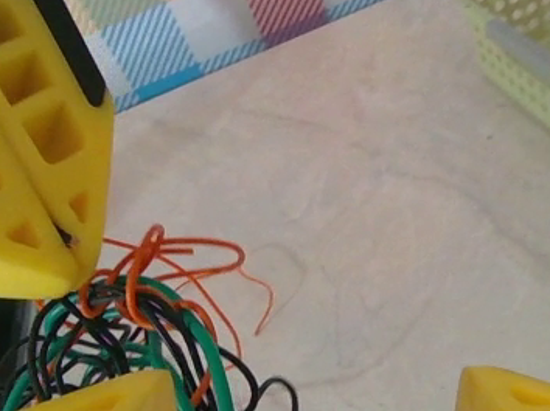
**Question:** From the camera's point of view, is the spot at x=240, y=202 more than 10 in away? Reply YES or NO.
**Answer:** YES

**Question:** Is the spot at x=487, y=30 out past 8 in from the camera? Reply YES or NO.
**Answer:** YES

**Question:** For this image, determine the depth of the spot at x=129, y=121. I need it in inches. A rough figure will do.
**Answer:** 27 in

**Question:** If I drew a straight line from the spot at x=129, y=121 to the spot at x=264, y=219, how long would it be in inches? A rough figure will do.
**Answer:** 11 in

